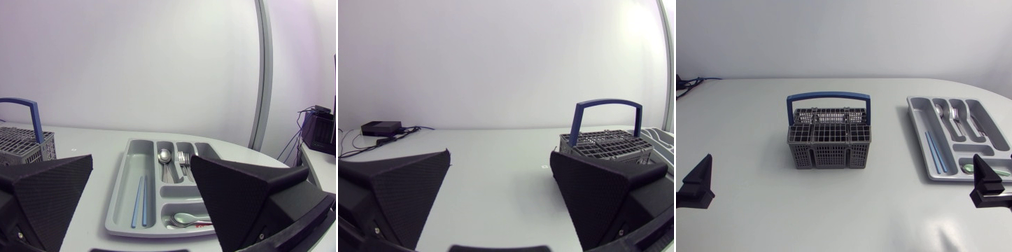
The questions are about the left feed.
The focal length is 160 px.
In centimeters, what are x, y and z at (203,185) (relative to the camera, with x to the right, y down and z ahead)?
(2.3, 3.7, 9.2)

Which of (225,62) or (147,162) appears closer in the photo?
(147,162)

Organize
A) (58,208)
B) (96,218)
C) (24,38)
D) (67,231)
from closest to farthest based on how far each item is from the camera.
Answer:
(58,208)
(67,231)
(96,218)
(24,38)

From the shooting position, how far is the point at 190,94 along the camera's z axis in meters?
0.809

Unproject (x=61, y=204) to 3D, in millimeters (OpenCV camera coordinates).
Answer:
(-49, 39, 57)

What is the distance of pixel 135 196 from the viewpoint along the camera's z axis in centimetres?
33.1

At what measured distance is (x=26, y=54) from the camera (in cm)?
57.2

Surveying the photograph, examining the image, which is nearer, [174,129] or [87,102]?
[87,102]

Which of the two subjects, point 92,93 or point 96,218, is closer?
point 96,218

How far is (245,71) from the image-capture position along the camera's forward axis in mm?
829

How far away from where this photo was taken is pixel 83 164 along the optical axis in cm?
8.2

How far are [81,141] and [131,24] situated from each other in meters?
0.607

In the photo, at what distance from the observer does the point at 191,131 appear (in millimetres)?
865

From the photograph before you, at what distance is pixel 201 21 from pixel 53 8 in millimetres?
846

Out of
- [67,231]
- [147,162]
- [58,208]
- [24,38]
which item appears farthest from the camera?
[24,38]

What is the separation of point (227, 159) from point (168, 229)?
409mm

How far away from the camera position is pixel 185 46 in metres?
0.738

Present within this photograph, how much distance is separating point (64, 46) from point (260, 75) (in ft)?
3.211

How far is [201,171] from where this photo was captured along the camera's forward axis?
0.311 ft

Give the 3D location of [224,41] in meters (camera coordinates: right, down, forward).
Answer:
(0.332, -0.459, 0.762)

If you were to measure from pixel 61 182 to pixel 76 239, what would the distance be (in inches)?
9.01

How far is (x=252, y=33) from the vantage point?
77.1 centimetres

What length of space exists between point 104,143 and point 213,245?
20.67 inches
